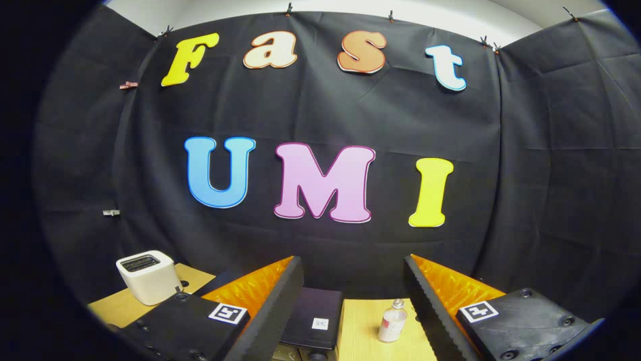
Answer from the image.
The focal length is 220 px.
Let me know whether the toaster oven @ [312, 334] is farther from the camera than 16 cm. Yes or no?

yes

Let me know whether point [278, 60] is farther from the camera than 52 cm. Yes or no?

yes

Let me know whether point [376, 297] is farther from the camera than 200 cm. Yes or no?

no

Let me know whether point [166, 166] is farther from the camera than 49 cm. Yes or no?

yes

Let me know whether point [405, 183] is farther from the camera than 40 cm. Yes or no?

yes

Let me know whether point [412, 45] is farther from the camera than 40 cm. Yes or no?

yes

